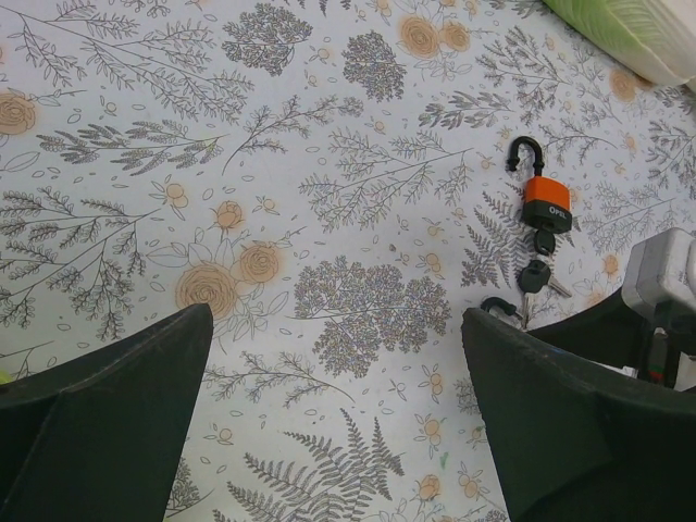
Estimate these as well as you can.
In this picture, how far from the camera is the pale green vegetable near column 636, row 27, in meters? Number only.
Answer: 0.419
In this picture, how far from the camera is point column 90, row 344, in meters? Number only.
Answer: 0.256
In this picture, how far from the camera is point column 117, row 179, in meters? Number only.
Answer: 0.273
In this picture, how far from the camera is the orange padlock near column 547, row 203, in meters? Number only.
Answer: 0.375
